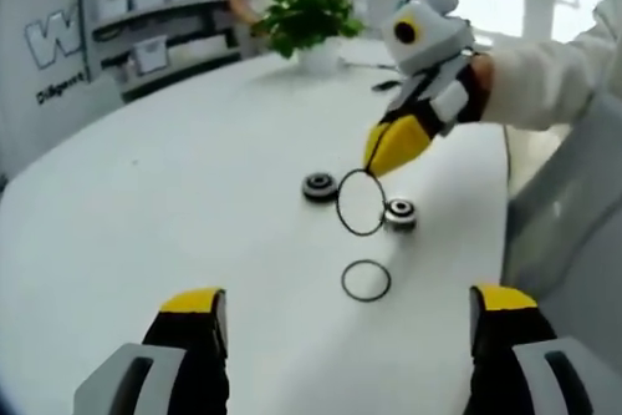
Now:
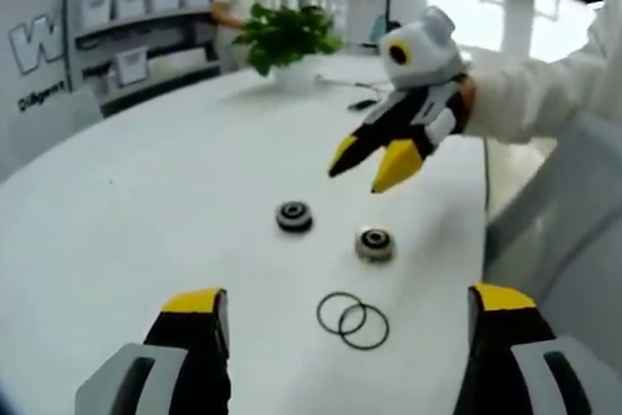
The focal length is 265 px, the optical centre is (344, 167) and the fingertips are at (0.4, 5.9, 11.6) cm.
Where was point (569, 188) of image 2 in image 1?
[588, 164]
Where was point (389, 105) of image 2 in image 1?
[413, 87]
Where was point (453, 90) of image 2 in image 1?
[462, 63]
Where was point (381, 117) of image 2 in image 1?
[407, 99]
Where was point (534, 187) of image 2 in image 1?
[553, 165]
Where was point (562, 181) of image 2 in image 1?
[581, 159]
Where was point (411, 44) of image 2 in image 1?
[418, 20]
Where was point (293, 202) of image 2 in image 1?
[319, 173]
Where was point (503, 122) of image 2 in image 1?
[525, 97]
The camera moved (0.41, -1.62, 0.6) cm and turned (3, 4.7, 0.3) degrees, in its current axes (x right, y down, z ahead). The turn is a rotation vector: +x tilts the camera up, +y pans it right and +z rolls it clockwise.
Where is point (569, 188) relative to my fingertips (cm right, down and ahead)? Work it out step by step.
In image 1: (588, 164)
Lens distortion: too large to triangulate
Depth ≈ 20.0 cm
Right of the camera ≈ 23.3 cm
Down from the camera ≈ 2.2 cm
Offset = (right, down, depth) - fingertips = (23.3, 2.2, 20.0) - (0.4, 5.9, 11.6) = (22.9, -3.7, 8.4) cm
Between the fingers? no
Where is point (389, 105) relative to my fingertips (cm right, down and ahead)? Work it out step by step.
In image 1: (413, 87)
Lens distortion: too large to triangulate
Depth ≈ 28.4 cm
Right of the camera ≈ 5.0 cm
Down from the camera ≈ -6.9 cm
Offset = (right, down, depth) - fingertips = (5.0, -6.9, 28.4) - (0.4, 5.9, 11.6) = (4.6, -12.8, 16.8) cm
Between the fingers? no
